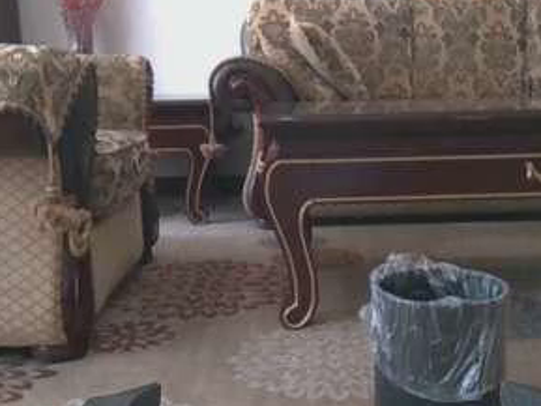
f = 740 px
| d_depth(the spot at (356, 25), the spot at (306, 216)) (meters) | 1.65 |
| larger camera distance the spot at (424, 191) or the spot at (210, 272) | spot at (210, 272) |
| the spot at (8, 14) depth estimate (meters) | 3.51 |
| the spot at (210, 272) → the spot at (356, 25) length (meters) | 1.56 |
